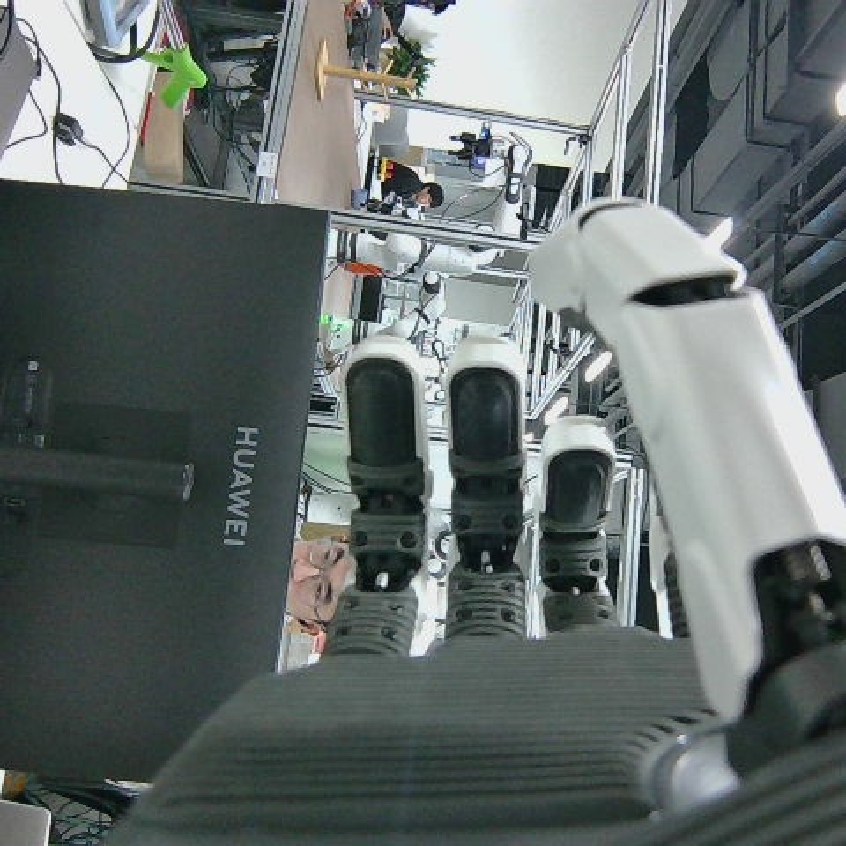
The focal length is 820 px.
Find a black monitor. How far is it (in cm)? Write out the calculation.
Position in the image: (138, 333)
Edges: (86, 776), (150, 194)
Apparent size = sqrt((150 - 86)^2 + (776 - 194)^2) = 586 px
Real size: about 52.3 cm
Distance from the camera = focal length * real size / apparent size = 820 * 52.3 / 586 = 73.2 cm
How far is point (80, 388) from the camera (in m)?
0.737
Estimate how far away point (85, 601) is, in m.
0.715
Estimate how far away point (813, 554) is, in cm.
9.6
